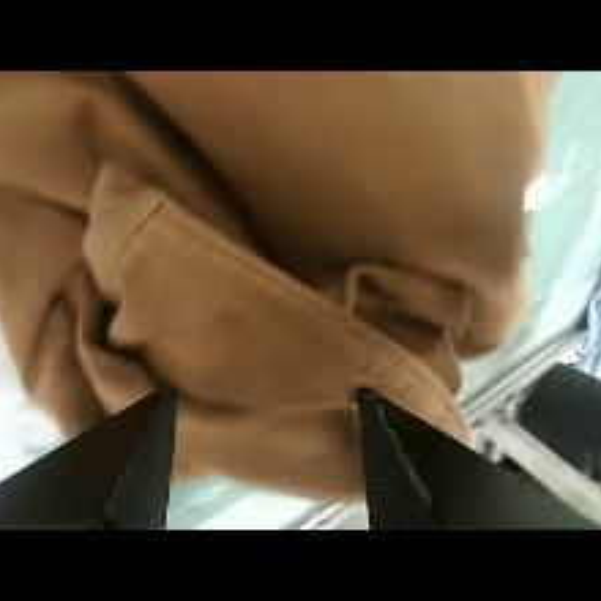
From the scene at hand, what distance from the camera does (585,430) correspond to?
1.969 ft

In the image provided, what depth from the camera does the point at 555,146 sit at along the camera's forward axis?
0.512 m

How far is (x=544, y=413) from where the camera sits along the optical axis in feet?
2.104

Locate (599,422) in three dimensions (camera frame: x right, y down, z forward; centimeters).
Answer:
(26.8, 10.9, 59.5)

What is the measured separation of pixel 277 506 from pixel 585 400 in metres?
0.364

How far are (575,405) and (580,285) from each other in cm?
13.0

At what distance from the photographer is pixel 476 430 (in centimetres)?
58.5

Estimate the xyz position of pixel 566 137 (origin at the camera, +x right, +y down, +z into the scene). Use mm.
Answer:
(208, -127, 522)

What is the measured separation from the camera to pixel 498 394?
0.594 metres

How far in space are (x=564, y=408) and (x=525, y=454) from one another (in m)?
0.093

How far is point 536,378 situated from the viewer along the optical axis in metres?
0.655

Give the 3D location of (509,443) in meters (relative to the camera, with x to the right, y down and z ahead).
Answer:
(0.182, 0.125, 0.575)

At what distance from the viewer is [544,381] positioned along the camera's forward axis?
2.174 ft

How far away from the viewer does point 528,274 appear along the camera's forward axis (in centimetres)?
56.7

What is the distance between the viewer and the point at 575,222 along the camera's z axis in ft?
2.005
